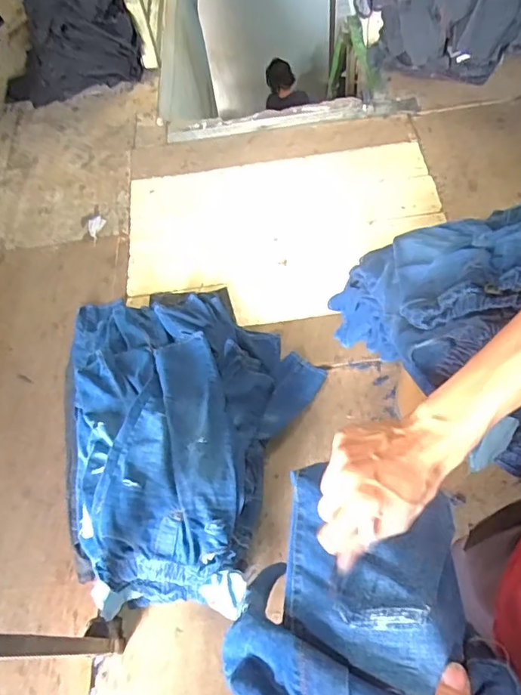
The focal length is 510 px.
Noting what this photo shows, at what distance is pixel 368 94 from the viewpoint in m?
2.532

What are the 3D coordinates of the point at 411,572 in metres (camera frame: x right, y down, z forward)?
(0.128, 0.191, 0.434)

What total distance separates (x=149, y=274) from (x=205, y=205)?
39.3 centimetres

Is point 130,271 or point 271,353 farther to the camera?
point 130,271

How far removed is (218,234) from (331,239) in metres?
0.450

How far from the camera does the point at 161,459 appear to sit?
1237 millimetres

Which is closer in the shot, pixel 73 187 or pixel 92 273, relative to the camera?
pixel 92 273

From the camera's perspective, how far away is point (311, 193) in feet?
6.910

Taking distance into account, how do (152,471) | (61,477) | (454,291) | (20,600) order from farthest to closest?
(61,477), (20,600), (152,471), (454,291)

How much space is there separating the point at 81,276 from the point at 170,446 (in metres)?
1.035

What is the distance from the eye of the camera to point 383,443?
0.442 m

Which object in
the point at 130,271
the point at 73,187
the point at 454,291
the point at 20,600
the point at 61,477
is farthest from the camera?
the point at 73,187

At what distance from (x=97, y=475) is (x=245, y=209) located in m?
1.249

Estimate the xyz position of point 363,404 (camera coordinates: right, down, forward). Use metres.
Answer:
(0.328, 0.181, 1.635)

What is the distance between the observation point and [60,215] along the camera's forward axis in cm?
218.3

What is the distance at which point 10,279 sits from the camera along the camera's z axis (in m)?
2.055

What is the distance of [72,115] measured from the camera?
2.529m

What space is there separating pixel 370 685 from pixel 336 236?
1786mm

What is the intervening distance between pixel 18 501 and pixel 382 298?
49.06 inches

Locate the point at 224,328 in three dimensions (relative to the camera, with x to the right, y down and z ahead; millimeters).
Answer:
(-120, -62, 1723)

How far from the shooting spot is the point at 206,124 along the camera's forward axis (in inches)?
95.17

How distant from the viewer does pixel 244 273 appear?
1981mm
